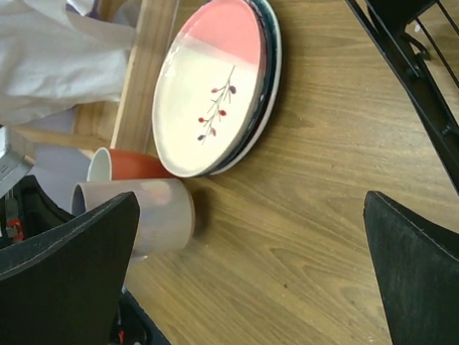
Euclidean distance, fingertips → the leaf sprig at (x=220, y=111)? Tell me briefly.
It measures 27.8 centimetres.
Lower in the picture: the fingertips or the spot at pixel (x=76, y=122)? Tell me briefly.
The fingertips are lower in the picture.
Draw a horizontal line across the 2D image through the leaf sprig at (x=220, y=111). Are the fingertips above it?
No.
